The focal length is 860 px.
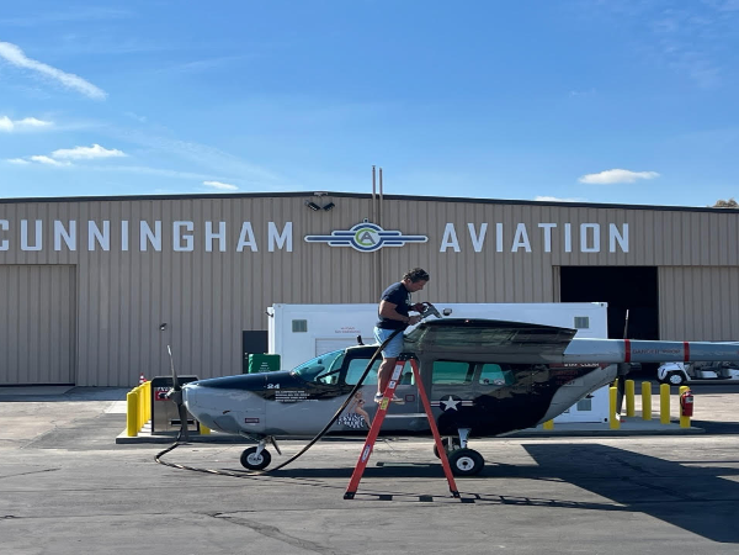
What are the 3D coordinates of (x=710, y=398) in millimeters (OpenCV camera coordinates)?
(10141, 3613, 25315)

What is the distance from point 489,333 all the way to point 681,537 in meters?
3.70

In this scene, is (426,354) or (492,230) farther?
(492,230)

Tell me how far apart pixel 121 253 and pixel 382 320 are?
21.1 metres

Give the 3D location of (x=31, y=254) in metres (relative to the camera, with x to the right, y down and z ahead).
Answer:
(-11.56, -0.78, 29.78)

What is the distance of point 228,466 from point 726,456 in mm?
7558

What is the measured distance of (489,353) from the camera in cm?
1156

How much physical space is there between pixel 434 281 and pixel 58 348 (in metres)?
13.3

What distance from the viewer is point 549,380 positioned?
1190 centimetres

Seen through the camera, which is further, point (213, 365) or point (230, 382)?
point (213, 365)

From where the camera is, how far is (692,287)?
3190 centimetres

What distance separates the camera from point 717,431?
55.6 ft

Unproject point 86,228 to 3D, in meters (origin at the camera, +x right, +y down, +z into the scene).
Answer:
(-9.67, -1.67, 29.76)

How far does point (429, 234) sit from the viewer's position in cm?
3011

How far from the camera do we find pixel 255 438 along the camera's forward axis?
11.9 metres

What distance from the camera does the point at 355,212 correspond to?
30154 millimetres

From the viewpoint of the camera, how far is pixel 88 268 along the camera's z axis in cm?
2977

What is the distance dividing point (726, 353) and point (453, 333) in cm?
406

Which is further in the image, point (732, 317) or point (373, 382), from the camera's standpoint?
point (732, 317)

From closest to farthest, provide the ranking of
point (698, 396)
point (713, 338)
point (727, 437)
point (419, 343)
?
point (419, 343) < point (727, 437) < point (698, 396) < point (713, 338)

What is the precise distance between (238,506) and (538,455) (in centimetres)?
570

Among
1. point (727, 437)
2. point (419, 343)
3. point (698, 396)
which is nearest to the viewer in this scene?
point (419, 343)

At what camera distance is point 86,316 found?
2976cm
